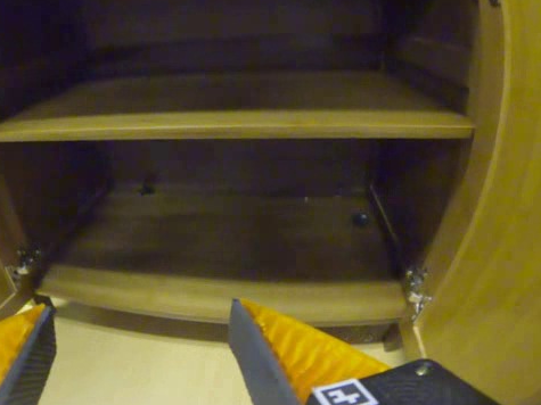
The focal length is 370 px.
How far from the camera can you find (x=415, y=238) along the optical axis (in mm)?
479

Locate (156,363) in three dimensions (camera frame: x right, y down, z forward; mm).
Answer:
(-146, 278, 483)

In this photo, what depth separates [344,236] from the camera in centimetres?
62.7

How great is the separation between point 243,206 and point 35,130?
0.444 metres

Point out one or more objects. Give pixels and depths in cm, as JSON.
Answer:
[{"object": "shoe cabinet", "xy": [235, 106], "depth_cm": 37.5}]

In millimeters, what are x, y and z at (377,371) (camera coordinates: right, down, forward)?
(39, 60, 103)

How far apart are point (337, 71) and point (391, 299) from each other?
395 mm

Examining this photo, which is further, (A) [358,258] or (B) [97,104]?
(A) [358,258]

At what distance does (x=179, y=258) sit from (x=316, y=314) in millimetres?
239

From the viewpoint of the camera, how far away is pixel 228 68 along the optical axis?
1.901 ft

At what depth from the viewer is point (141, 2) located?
49.7cm

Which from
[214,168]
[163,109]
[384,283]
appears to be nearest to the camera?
[163,109]

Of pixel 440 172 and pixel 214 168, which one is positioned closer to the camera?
pixel 440 172

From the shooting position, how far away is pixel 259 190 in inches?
29.43

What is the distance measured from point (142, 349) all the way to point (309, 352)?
47.3 cm

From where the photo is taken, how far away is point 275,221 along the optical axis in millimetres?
665

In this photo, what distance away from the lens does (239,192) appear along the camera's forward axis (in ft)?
2.459

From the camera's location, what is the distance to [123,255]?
1.783 ft
